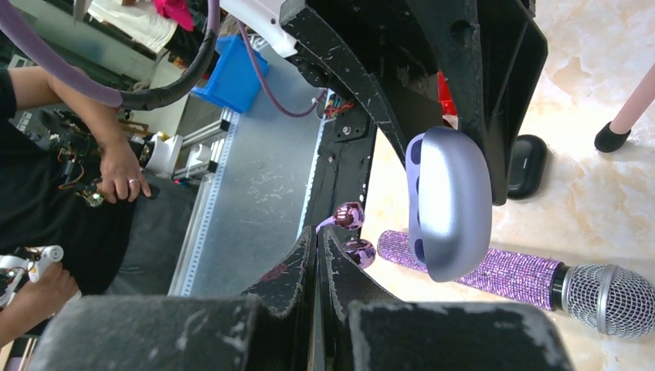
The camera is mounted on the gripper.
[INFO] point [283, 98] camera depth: 74.4 centimetres
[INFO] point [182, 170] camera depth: 99.7 centimetres
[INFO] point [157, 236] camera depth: 87.8 centimetres
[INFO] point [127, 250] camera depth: 83.9 centimetres
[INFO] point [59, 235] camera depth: 72.9 centimetres
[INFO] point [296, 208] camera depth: 57.6 centimetres
